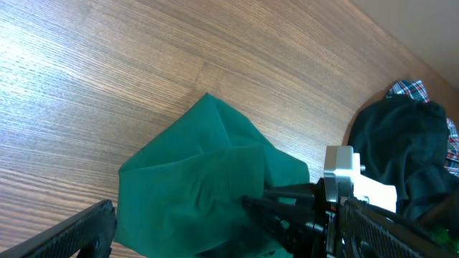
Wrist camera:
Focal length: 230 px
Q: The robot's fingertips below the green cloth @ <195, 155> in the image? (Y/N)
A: Y.
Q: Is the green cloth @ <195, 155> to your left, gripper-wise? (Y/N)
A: Y.
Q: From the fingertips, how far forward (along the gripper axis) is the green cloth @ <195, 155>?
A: 20.5 cm.
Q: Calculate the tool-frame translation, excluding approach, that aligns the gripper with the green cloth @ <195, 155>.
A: 4.8 cm to the left; 10.3 cm down.
